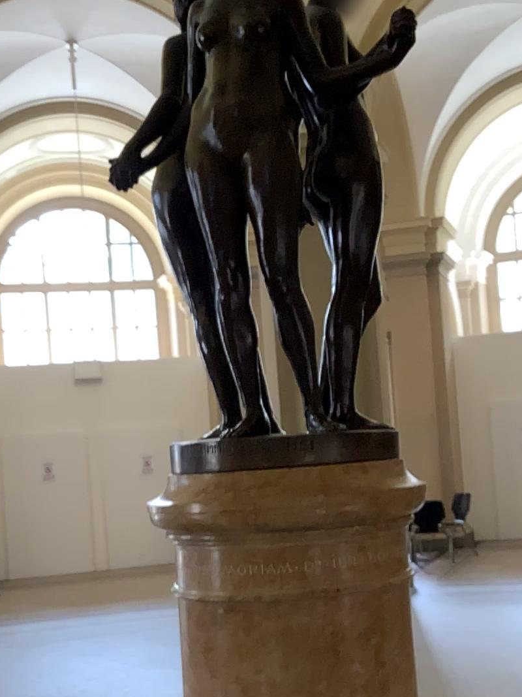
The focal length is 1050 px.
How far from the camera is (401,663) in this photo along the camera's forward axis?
1.86 m

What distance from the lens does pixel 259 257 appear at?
187 centimetres

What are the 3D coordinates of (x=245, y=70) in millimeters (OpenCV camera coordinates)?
(-27, -485, 1886)

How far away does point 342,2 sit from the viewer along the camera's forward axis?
2136 mm

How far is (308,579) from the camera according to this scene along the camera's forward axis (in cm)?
178

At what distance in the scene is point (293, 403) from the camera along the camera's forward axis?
192 centimetres

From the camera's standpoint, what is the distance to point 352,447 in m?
1.85

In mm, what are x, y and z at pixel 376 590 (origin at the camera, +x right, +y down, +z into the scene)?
(206, 429, 1834)

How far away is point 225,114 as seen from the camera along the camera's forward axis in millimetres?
1879

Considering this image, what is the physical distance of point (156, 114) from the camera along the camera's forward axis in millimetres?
2044

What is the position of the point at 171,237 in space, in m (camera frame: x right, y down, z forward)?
(-0.18, -0.22, 2.16)

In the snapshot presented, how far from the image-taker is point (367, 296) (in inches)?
82.3
